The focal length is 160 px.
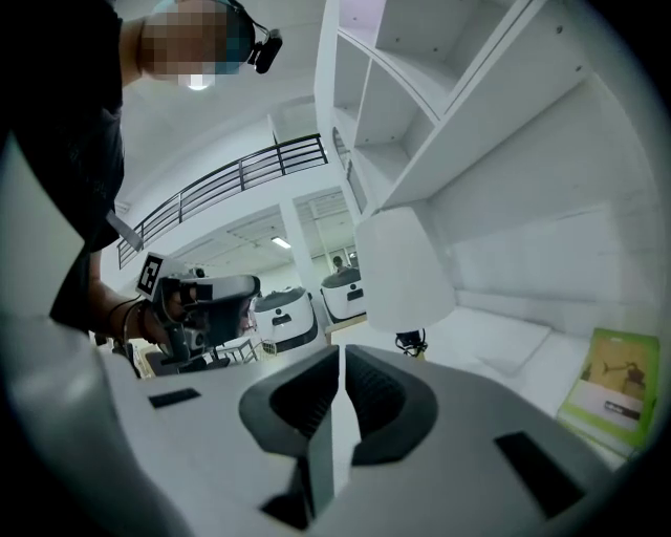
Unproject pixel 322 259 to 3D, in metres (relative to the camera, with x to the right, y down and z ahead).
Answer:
(-0.413, -0.169, 4.338)

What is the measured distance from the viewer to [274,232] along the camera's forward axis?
3465mm

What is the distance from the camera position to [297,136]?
8.989 ft

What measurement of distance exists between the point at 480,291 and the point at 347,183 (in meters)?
0.83

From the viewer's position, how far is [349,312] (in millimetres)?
1345

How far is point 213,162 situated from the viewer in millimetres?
2554

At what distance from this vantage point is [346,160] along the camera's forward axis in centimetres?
71.7

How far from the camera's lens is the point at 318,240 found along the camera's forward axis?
12.606ft

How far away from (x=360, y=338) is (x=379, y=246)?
22.20 inches

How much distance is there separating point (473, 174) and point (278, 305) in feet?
4.70

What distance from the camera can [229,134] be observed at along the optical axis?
103.39 inches

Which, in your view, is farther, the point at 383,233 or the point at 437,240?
the point at 437,240

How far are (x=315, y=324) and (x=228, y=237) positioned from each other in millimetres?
2841

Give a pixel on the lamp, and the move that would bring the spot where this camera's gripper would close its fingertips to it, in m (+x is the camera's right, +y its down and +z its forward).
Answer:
(404, 270), offset (0.098, -0.047, 0.099)

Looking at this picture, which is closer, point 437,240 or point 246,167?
point 437,240

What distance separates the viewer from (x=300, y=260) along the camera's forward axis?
222.3 cm

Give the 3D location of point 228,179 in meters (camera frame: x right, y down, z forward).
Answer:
(-2.060, -1.619, 2.422)

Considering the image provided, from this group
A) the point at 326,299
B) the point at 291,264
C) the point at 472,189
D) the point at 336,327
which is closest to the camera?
the point at 472,189
